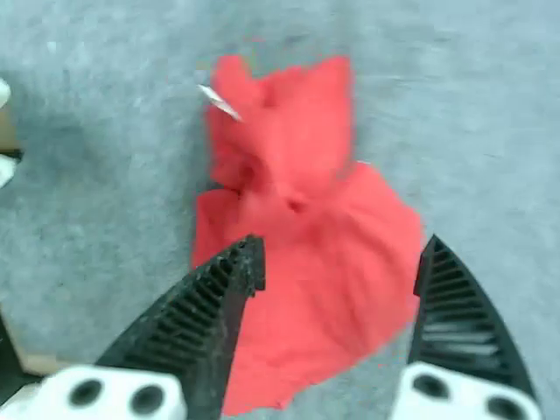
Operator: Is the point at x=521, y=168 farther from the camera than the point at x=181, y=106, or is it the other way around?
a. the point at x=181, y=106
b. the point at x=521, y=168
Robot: b. the point at x=521, y=168
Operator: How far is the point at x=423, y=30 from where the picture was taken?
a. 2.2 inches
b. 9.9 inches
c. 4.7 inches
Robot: b. 9.9 inches
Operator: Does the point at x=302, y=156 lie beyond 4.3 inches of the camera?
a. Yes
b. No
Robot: a. Yes
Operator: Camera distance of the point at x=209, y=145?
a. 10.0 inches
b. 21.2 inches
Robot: a. 10.0 inches
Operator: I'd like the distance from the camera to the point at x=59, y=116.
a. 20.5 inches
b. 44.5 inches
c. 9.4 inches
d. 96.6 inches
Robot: c. 9.4 inches
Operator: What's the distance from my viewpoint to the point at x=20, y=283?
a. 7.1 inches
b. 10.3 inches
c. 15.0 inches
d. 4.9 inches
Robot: b. 10.3 inches
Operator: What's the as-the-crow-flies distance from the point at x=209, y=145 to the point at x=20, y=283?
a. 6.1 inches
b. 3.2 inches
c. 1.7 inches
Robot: a. 6.1 inches
